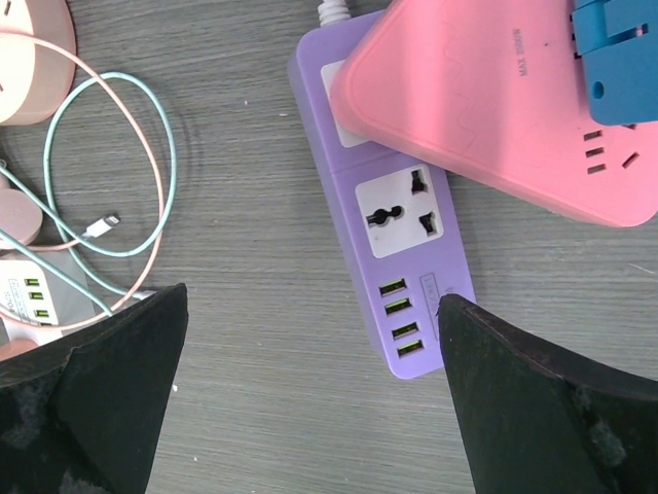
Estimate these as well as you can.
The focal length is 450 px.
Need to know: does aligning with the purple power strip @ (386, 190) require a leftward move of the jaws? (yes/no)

No.

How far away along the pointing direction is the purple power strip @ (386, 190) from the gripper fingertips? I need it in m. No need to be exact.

0.06 metres.

